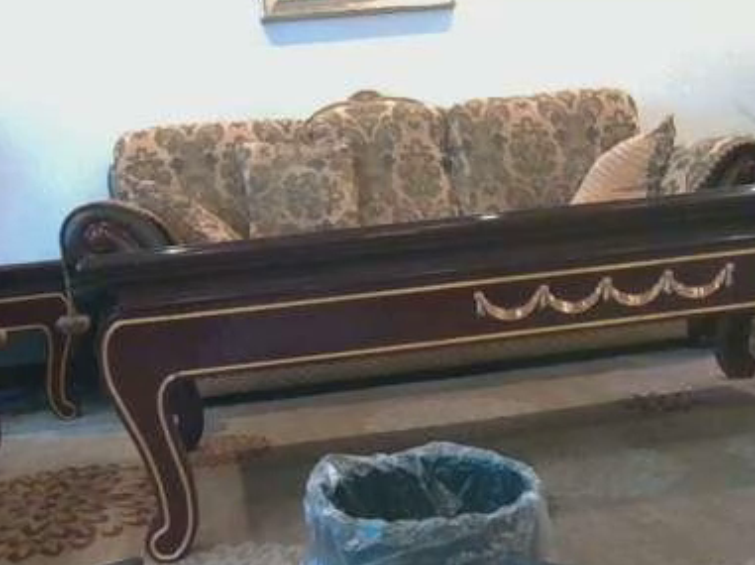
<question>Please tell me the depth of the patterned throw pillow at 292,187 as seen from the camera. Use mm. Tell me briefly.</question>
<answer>2789 millimetres.</answer>
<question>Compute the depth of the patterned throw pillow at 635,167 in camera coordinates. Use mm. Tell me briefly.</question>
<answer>Roughly 2685 millimetres from the viewpoint.</answer>
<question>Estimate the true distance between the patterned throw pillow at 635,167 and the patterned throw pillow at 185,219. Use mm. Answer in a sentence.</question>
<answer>I'd say 1558 millimetres.</answer>
